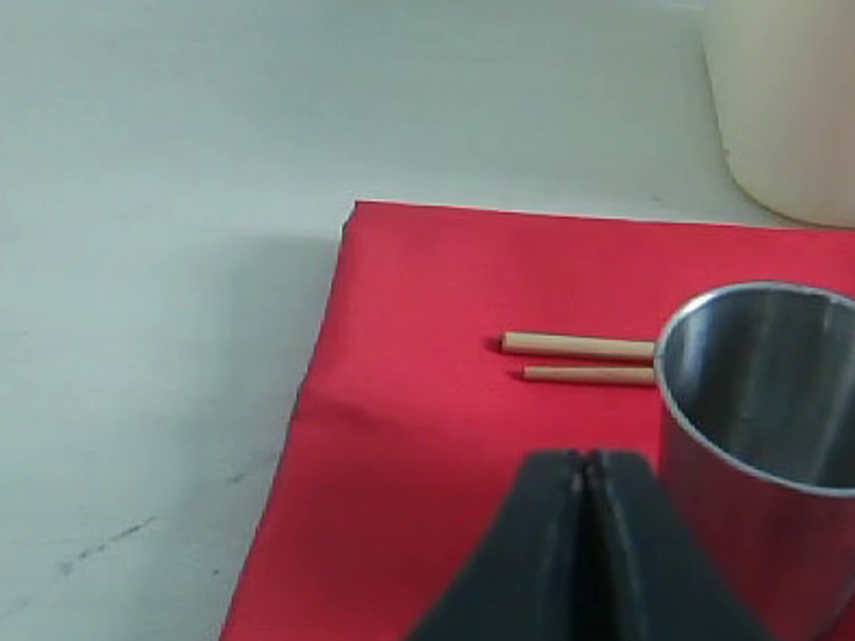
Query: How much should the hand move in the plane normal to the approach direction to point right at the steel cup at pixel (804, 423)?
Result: Shift 6 centimeters to the right and 9 centimeters down.
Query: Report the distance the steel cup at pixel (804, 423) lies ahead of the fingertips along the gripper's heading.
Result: I'd say 18 centimeters.
